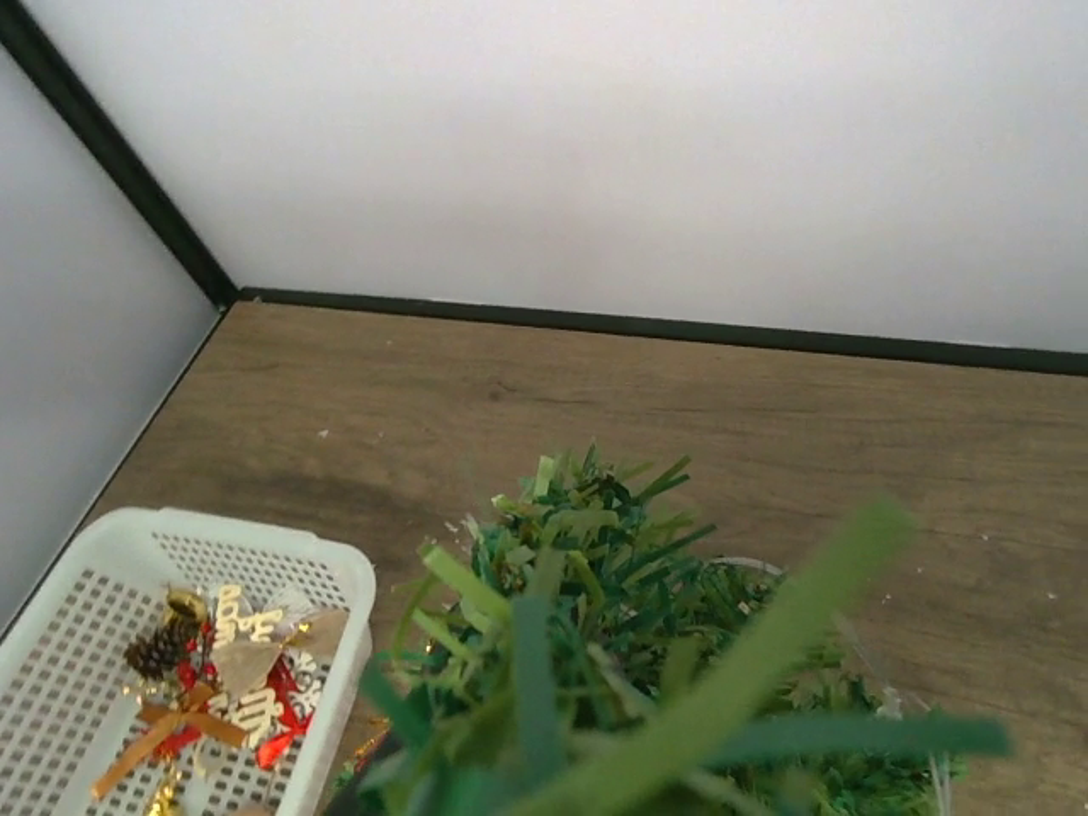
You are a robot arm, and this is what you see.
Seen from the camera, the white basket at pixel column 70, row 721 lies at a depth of 50 centimetres.
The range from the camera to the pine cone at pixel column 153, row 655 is 53 centimetres.
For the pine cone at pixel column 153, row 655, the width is 3 centimetres.
